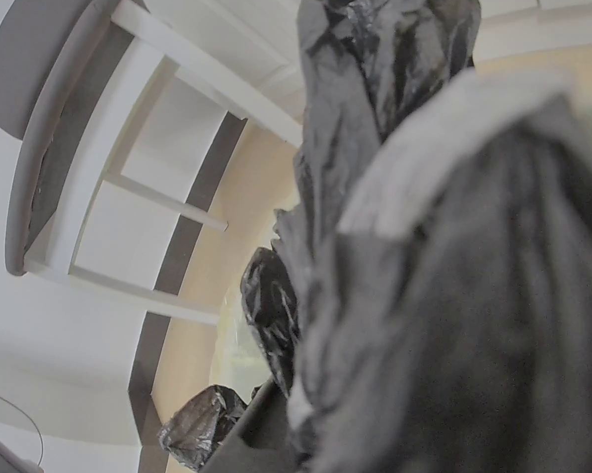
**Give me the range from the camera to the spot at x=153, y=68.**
8.3 inches

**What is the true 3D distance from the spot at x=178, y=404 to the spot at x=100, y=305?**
15.9 inches

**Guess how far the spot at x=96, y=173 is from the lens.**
9.5 inches

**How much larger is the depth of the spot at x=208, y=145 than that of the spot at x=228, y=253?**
7.7 inches

